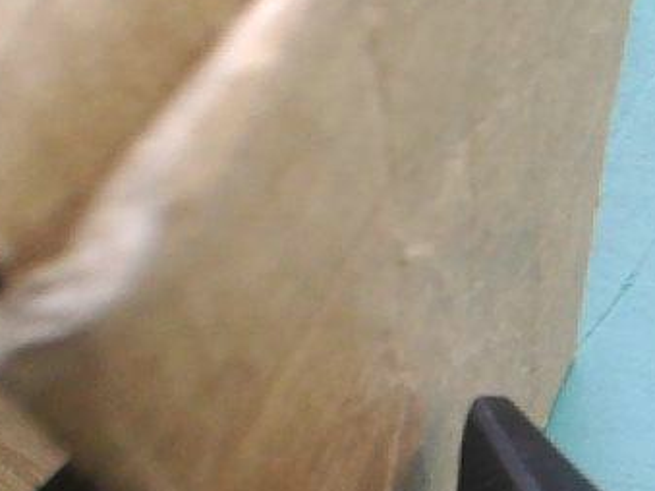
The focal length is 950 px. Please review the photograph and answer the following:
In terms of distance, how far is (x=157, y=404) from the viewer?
2.59 inches

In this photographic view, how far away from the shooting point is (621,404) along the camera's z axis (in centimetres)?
22.7

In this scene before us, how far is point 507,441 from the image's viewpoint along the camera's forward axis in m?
0.105

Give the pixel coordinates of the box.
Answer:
(273, 277)

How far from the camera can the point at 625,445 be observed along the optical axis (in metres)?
0.223

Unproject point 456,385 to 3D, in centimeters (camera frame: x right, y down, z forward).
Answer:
(1.7, 1.8, 12.6)

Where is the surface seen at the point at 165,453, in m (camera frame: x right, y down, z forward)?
(-0.012, 0.015, 0.069)

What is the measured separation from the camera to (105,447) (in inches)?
2.54

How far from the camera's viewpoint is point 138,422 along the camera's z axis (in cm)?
6.5

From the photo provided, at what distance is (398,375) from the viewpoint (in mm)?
106

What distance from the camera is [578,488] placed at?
97 mm
